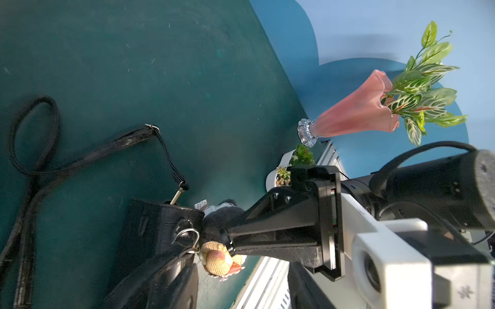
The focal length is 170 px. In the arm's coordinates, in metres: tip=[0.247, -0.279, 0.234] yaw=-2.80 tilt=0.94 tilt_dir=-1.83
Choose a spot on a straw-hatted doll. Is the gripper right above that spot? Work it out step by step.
Straw-hatted doll: at (218, 260)
Spot straight below the gripper: (188, 239)
Offset right in the image ≈ 0.018 m
Offset up in the image ≈ -0.015 m
Image right, in the arm's axes = (cos(yaw), sin(yaw)) = (cos(-2.80), sin(-2.80)) = (-0.942, -0.335)
Image up, in the arm's axes = (-sin(yaw), cos(yaw)) = (0.335, -0.942)
Move = offset right · image right + offset up · image up = 0.018 · (-0.942, -0.335) + (-0.015) · (0.335, -0.942) = (-0.022, 0.008) m
Target = tip + move = (0.247, -0.279) + (-0.022, 0.008) = (0.225, -0.271) m
Distance to move = √((-0.022)² + 0.008²) = 0.023 m
Lined up (within 0.02 m)? 0.023 ≥ 0.02, so no
